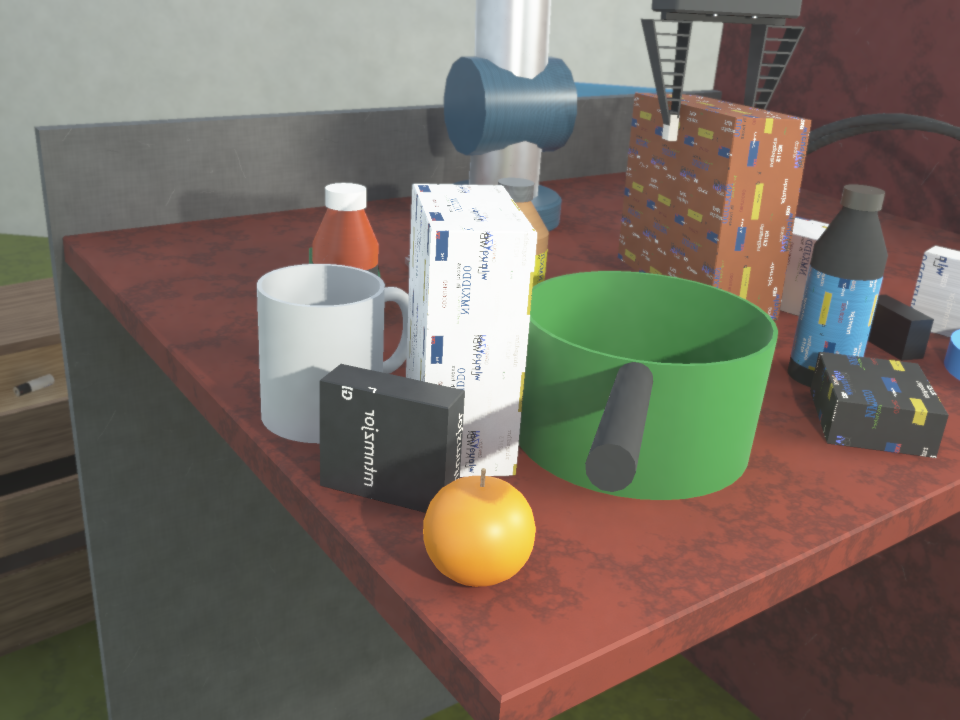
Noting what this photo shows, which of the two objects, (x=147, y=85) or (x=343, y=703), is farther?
(x=147, y=85)

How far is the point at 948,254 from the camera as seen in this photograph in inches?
35.24

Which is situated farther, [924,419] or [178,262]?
[178,262]

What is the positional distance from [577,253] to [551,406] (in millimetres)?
483

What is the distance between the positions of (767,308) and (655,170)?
0.17 metres

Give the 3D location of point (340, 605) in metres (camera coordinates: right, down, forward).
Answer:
(-0.209, 0.368, 1.450)

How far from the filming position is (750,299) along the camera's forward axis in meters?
0.77

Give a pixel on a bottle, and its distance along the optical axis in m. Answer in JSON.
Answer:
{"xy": [841, 284], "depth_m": 0.745}

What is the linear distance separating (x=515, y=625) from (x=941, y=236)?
0.98 meters

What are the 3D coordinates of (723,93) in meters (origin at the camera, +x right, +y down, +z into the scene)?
(0.382, -0.418, 1.515)

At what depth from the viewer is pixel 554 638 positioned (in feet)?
1.60

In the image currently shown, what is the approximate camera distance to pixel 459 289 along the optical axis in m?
0.57

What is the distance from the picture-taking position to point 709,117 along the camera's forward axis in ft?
2.47

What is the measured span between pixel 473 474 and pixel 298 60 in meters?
3.21

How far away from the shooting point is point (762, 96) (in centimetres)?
82.5

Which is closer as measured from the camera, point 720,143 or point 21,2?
point 720,143

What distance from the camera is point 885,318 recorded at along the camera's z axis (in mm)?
862

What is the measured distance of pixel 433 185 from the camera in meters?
0.65
